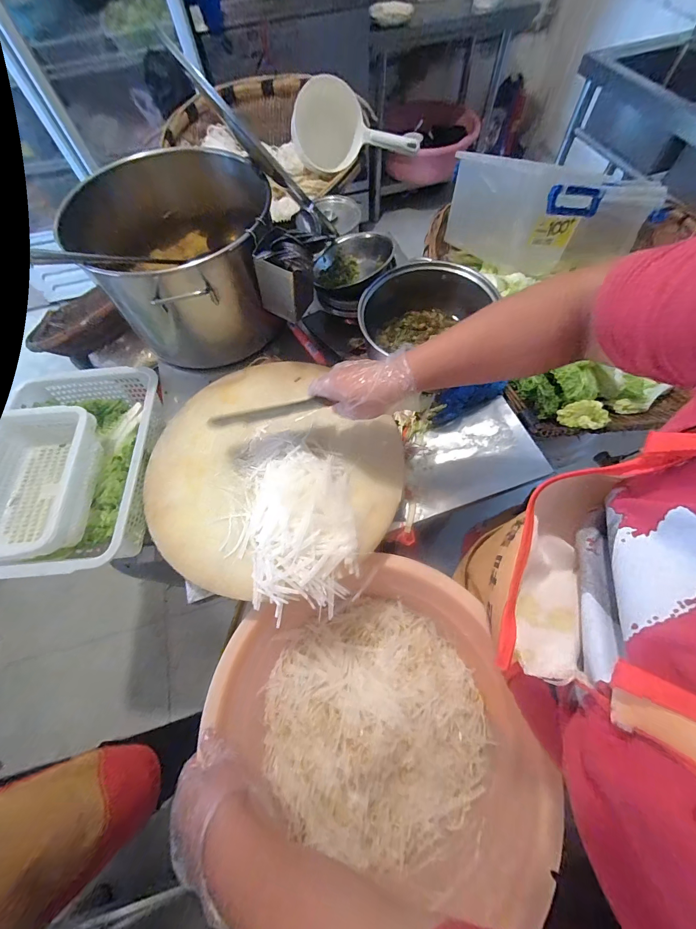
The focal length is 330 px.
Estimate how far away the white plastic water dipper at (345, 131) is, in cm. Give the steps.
Edge pixels: (291, 138), (422, 138)
Physical size ≈ 30.2 cm
Size in the image = 422 − 291 = 131 px
Depth = focal length × physical size ÷ size in the image = 330 × 30.2 ÷ 131 = 76.1 cm
